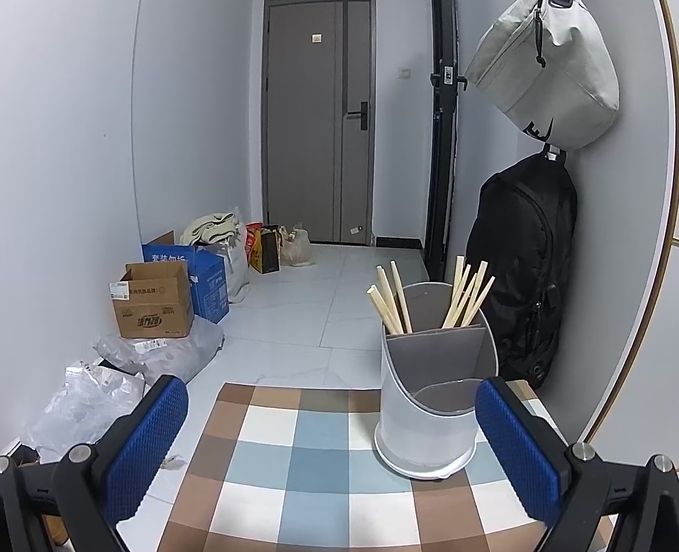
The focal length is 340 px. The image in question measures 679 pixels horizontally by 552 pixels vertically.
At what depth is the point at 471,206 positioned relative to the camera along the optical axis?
118.5 centimetres

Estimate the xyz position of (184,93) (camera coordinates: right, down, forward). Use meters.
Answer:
(-0.764, -0.917, 1.388)

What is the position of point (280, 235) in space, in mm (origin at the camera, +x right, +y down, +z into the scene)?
(-365, -251, 2082)

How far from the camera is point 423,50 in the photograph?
2.058m

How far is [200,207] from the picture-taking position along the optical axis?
5.743 ft

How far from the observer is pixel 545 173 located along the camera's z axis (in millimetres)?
471

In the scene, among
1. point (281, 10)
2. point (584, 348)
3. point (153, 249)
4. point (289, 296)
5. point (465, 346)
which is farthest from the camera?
point (281, 10)

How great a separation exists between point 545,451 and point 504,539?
270 millimetres

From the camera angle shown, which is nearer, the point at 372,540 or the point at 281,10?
the point at 372,540

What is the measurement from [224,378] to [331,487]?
2.903ft

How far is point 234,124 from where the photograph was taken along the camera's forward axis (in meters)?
2.095

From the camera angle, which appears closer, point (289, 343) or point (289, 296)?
point (289, 343)

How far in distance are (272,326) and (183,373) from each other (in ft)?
1.671

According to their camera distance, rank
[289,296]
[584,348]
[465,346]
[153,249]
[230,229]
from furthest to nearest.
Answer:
[289,296], [230,229], [153,249], [584,348], [465,346]

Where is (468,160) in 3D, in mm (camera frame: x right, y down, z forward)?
(504, -450, 1206)

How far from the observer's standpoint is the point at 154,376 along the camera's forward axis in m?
0.910

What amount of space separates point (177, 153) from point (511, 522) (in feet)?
5.709

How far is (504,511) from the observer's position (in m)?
0.245

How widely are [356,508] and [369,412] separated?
0.145 meters

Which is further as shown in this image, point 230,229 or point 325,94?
point 325,94

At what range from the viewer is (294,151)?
2460 millimetres

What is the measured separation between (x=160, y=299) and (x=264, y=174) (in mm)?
1753

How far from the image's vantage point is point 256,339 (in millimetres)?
1333
